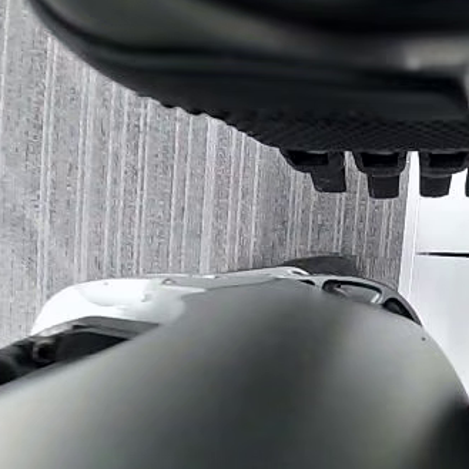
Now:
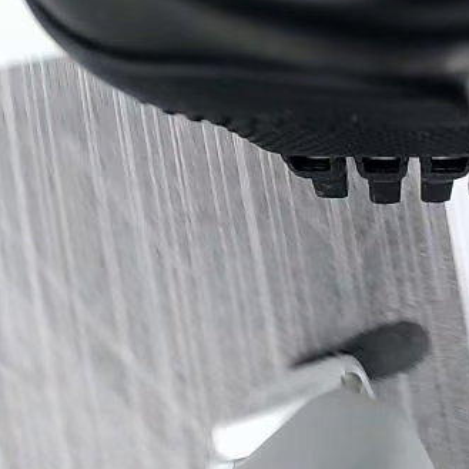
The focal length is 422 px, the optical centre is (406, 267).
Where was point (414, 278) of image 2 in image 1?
[359, 232]
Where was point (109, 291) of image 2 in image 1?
[37, 152]
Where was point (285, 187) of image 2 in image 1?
hidden
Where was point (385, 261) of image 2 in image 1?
[337, 208]
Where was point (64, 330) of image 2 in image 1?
out of view
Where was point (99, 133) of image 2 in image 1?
out of view
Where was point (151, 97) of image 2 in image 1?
on the gripper
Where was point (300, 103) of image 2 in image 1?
on the gripper
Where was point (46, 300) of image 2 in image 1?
out of view
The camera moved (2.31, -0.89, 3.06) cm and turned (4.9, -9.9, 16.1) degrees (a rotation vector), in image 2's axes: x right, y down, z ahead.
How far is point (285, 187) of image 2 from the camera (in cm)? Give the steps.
Match in image 1: hidden, so can't triangulate
Depth ≈ 59.4 cm
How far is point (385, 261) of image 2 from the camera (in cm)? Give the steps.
Match in image 1: (337, 208)
Lens distortion: small
With the camera's turn undone = (337, 208) rotated by (-4.9, 9.9, -16.1) degrees = (402, 256)
Parallax in x = 402 - 385 = 17 px
Pixels from centre = 402 - 406 = -4 px
Depth = (focal length · move right - pixels from centre · move ahead) / parallax = (422 · 2.31 - (-4) · 3.06) / 17 = (974.82 - (-12.24)) / 17 = 987.06 / 17 = 58.1 cm
